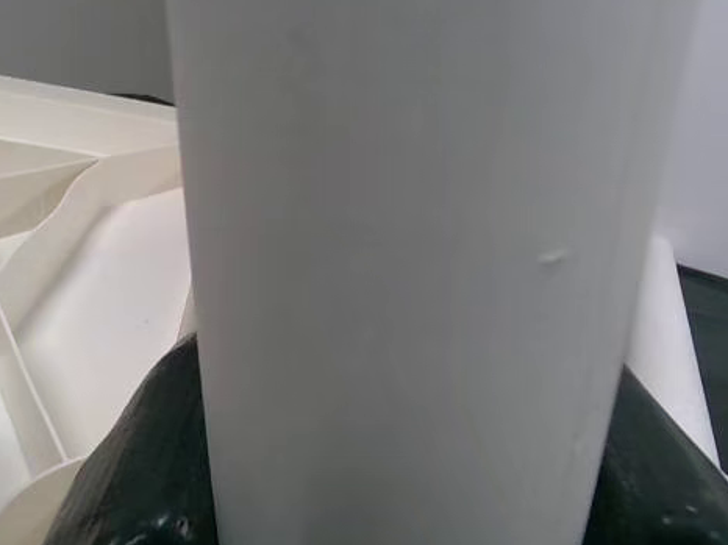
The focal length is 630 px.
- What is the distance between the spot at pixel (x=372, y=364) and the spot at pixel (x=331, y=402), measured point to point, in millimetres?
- 5 millimetres.
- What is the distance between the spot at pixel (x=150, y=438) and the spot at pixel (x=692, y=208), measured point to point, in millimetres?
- 437 millimetres.
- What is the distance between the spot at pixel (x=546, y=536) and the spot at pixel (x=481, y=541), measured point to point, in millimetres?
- 6 millimetres.
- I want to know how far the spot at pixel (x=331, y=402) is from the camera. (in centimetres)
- 5.3 centimetres.
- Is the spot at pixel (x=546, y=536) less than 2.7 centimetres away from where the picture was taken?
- No.
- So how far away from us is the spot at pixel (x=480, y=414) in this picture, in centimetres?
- 5.4 centimetres.
